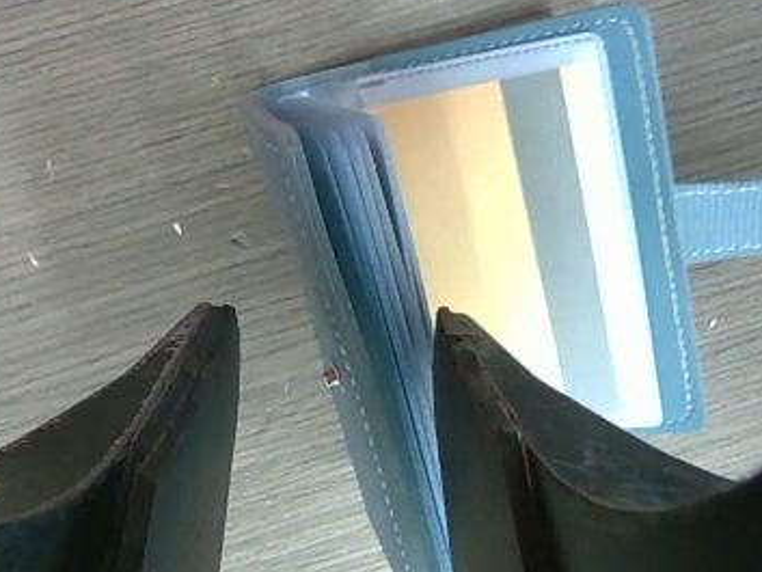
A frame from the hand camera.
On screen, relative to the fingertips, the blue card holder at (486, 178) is higher.
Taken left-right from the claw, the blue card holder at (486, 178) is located 3.3 centimeters to the right.
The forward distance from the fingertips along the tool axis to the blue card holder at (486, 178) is 4.7 centimeters.
